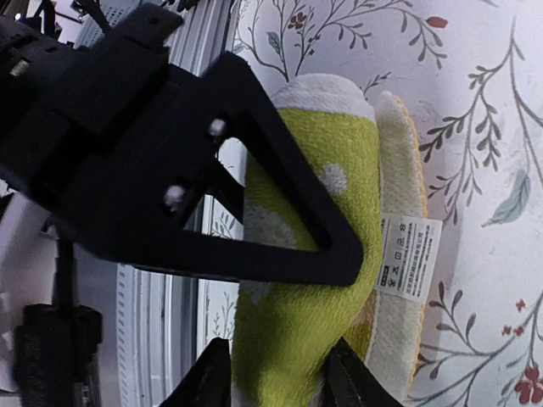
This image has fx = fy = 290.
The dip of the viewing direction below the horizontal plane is 48 deg.
